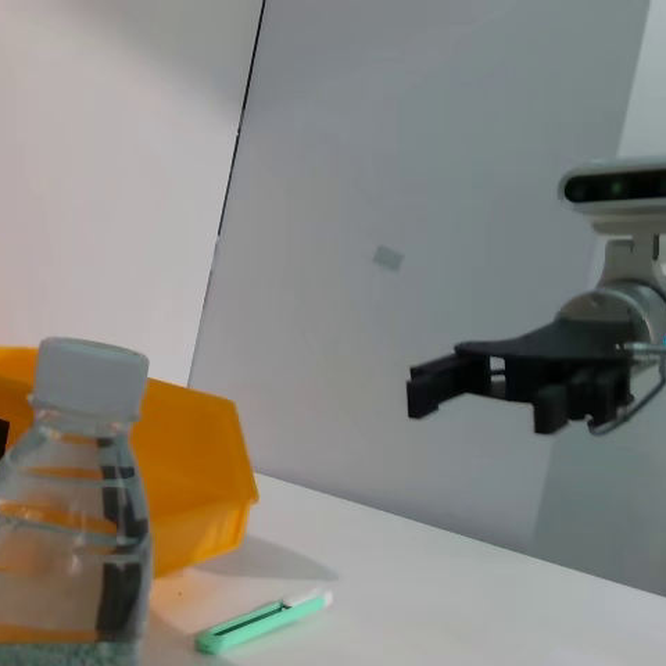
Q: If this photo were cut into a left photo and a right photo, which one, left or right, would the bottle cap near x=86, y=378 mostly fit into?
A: Left.
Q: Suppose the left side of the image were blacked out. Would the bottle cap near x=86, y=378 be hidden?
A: Yes.
